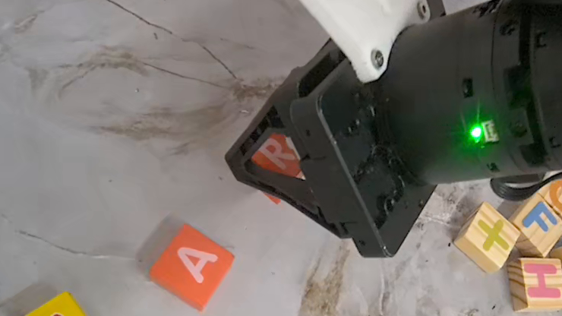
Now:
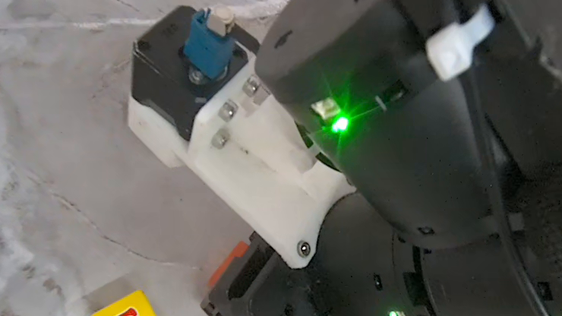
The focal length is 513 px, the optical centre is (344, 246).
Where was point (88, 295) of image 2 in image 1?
[4, 302]
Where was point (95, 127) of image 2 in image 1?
out of view
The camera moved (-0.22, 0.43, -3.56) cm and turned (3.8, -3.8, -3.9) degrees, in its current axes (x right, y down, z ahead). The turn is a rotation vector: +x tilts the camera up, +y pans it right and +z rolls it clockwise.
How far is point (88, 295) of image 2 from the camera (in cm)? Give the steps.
Same point in image 1: (4, 302)
Lens distortion: small
Corrected for the turn = (4, 302) rotated by (-3.8, 3.8, 3.9) degrees = (45, 312)
Disparity in x = 45 - 88 = -43 px
Pixels from centre = 45 - 344 = -299 px
Depth = (focal length * move right - pixels from centre * move ahead) / disparity = (513 * (-0.22) - (-299) * (-3.56)) / (-43) = (-112.86 - 1064.44) / (-43) = -1177.3 / (-43) = 27.4 cm
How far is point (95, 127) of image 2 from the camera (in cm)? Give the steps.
Same point in image 1: out of view, so can't triangulate
Depth ~ 30.7 cm
